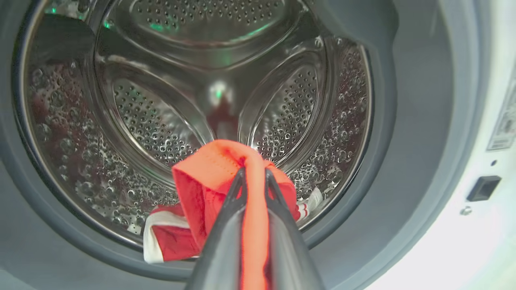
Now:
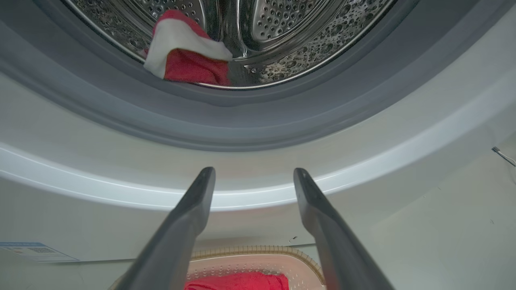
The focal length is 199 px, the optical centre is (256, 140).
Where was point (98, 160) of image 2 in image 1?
out of view
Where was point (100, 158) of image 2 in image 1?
out of view
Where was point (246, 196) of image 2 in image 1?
out of view
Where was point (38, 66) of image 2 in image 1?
out of view
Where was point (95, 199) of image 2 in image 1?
out of view
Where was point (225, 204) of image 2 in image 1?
out of view
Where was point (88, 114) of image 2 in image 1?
out of view
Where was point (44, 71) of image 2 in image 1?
out of view
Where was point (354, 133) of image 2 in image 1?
out of view
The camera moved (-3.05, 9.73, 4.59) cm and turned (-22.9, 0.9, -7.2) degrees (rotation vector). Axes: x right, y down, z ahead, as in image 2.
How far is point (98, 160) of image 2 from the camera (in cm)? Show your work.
Match in image 1: out of view, so can't triangulate
Depth ≈ 16.0 cm
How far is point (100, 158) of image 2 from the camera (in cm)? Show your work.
Match in image 1: out of view, so can't triangulate
Depth ≈ 15.8 cm
